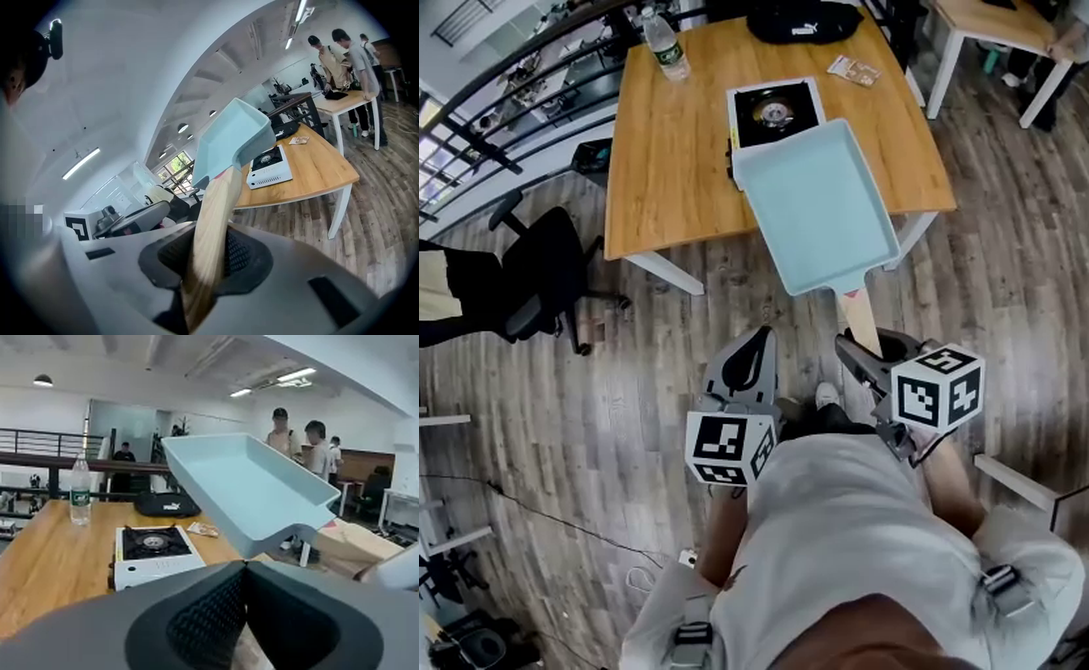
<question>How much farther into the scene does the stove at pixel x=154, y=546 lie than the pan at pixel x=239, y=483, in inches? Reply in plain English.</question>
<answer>by 17 in</answer>
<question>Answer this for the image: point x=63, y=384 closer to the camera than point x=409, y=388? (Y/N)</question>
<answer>N</answer>
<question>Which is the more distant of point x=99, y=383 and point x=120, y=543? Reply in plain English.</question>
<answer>Point x=99, y=383 is further away.</answer>
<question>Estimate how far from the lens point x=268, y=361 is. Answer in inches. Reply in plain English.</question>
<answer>165 in or so.</answer>
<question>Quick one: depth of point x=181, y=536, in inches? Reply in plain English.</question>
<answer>Somewhere near 32 in.</answer>
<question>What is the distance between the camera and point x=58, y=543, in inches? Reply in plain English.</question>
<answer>Roughly 30 in.</answer>
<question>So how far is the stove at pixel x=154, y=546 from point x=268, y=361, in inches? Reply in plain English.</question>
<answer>Straight line: 205 in.</answer>
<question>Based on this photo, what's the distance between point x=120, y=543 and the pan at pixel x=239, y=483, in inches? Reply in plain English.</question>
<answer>It comes to 22 in.</answer>
